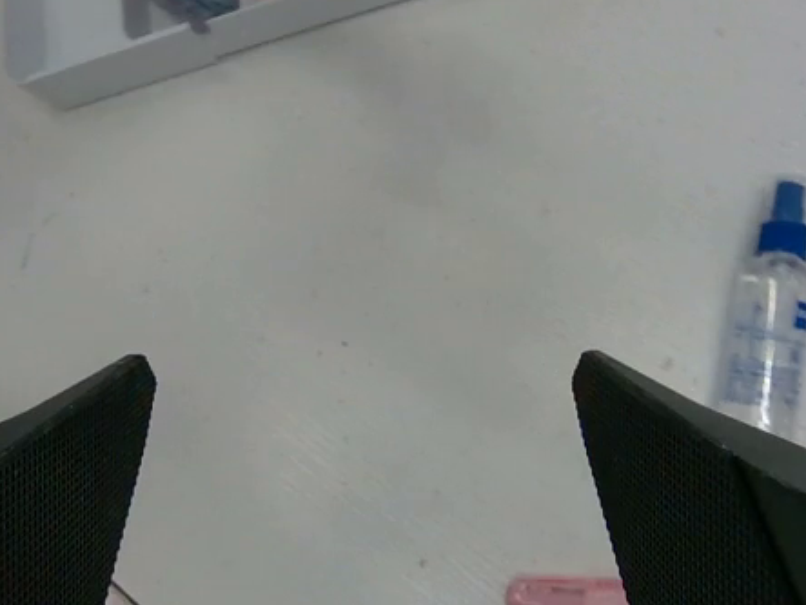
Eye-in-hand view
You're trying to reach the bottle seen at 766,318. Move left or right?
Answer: Right
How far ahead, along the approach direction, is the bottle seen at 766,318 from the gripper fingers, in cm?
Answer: About 11.3 centimeters
